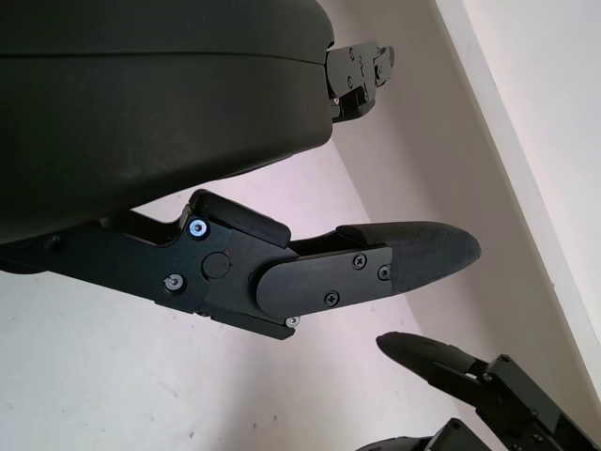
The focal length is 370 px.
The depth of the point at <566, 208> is 45.5 cm.
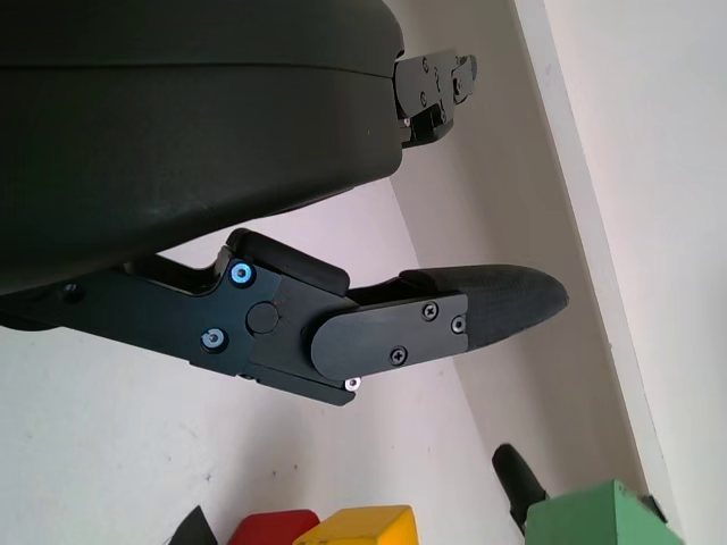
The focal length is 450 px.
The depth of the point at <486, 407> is 59.4 cm.
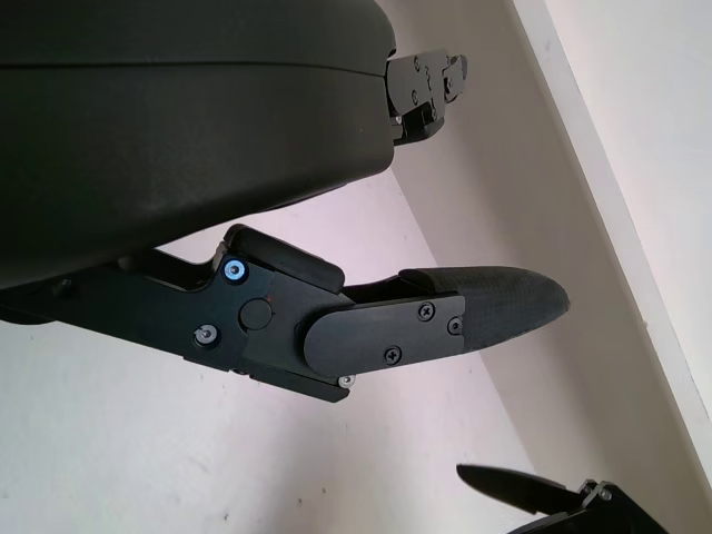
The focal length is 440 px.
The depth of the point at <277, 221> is 29.7 cm.
